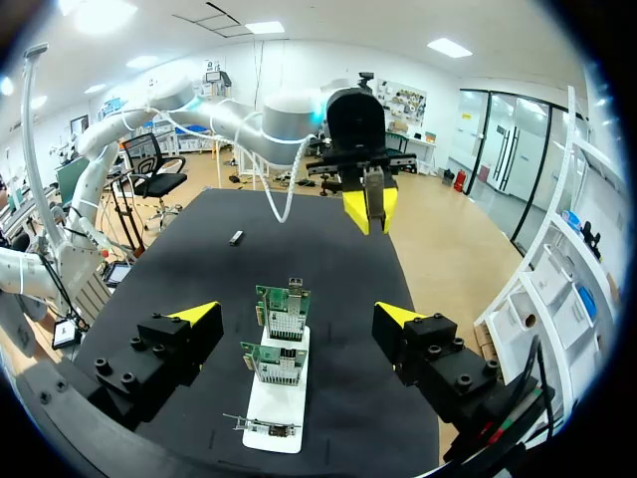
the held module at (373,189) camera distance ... 0.5 ft
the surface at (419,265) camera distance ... 5.1 ft
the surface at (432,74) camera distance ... 8.5 ft
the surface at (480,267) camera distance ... 5.0 ft
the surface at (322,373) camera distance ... 0.9 ft
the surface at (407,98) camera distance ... 9.7 ft
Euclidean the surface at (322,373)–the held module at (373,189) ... 0.9 ft
